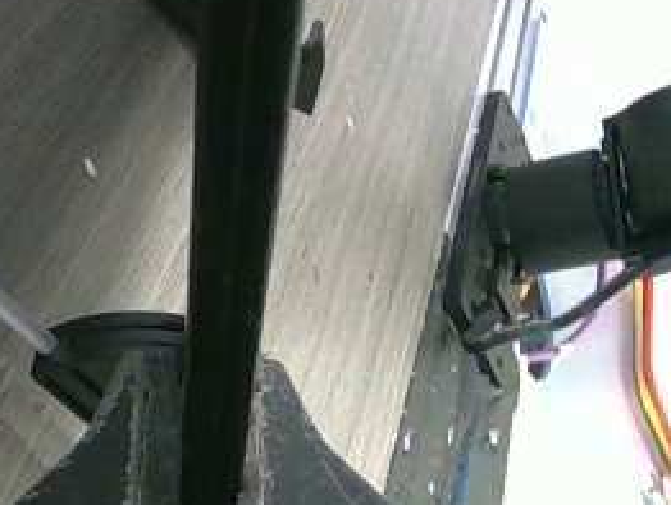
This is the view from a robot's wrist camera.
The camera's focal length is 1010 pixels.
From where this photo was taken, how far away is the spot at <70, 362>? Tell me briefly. Somewhere near 22.8 centimetres.
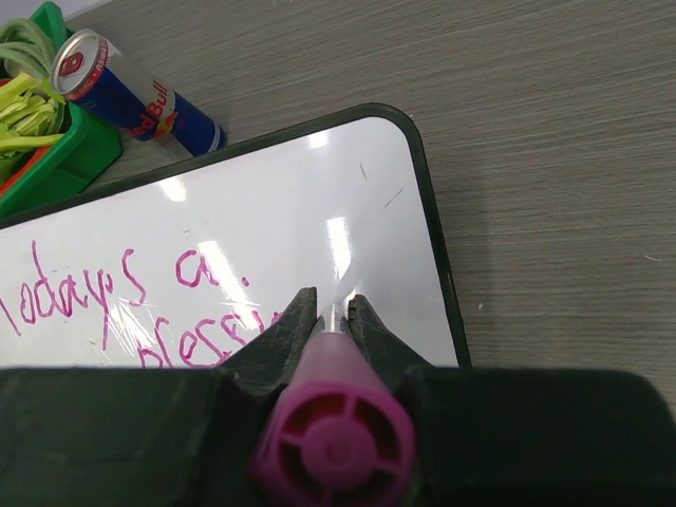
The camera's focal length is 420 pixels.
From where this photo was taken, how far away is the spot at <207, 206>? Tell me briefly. Somewhere near 19.8 centimetres.
